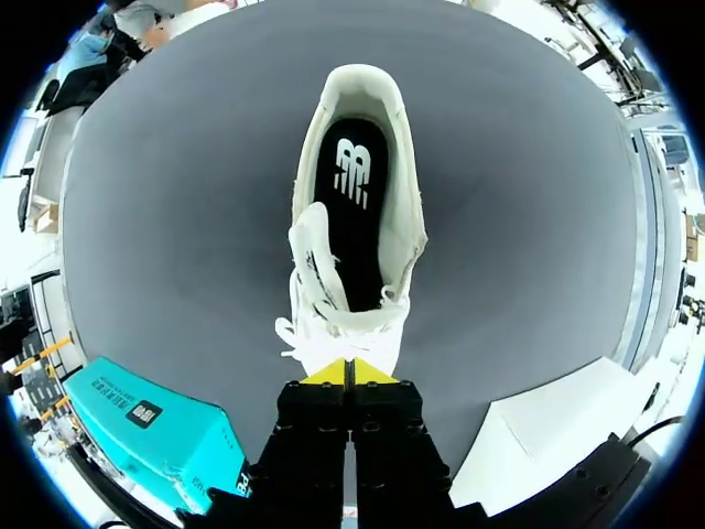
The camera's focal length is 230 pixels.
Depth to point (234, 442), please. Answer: 26.6 cm.
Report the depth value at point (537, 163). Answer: 20.7 cm.
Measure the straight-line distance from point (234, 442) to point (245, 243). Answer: 32.2 cm.
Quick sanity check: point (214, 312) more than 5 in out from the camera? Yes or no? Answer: Yes.
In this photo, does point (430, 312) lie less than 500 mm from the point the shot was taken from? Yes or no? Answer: Yes.
